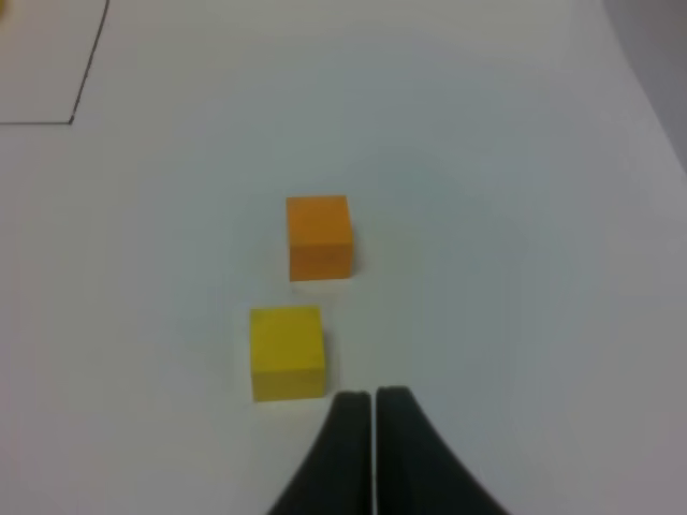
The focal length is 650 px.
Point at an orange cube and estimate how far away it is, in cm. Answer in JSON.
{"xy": [319, 236], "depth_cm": 41.0}
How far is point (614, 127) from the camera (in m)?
0.567
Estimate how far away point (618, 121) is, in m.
0.572
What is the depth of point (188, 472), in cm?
35.1
